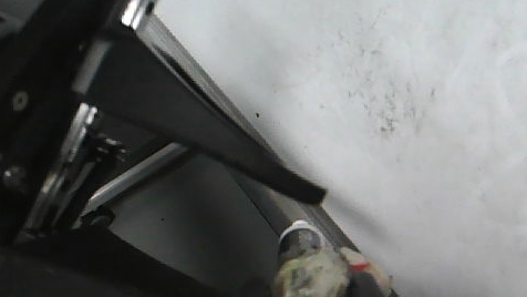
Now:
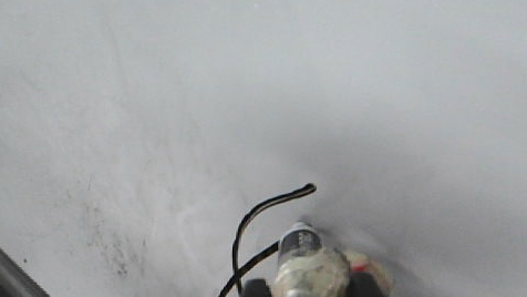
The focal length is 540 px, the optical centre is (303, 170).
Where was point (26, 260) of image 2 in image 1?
[258, 115]
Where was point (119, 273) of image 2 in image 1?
[382, 130]
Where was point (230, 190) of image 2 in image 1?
out of view
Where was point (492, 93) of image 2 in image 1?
out of view
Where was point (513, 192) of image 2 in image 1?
out of view
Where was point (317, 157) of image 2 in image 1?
out of view
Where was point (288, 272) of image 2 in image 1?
moved
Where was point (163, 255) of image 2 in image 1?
[457, 108]
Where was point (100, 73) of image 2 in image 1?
out of view
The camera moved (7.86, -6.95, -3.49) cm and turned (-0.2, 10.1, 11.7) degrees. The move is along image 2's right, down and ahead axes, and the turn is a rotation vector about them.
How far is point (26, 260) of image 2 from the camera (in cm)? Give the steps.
Match in image 1: (258, 115)
Lens distortion: small
With the camera's turn undone = (258, 115) rotated by (0.2, -10.1, -11.7) degrees = (149, 132)
Shift in y = 132 − 260 = -128 px
Pixels from centre = 132 − 170 = -38 px
Depth = (focal length × move down − pixels from centre × move ahead) ÷ shift = (540 × (-6.95) − (-38) × (-3.49)) ÷ (-128) = (-3753 − 132.62) ÷ (-128) = -3885.62 ÷ (-128) = 30.4 cm
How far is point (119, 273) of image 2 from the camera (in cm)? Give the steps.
Match in image 1: (382, 130)
Lens distortion: small
With the camera's turn undone = (382, 130) rotated by (0.2, -10.1, -11.7) degrees = (277, 123)
Shift in x = 277 − 119 = 158 px
Pixels from centre = 277 − 303 = -26 px
Depth = (focal length × move right − pixels from centre × move ahead) ÷ shift = (540 × 7.86 − (-26) × (-3.49)) ÷ 158 = (4244.4 − 90.74) ÷ 158 = 4153.66 ÷ 158 = 26.3 cm
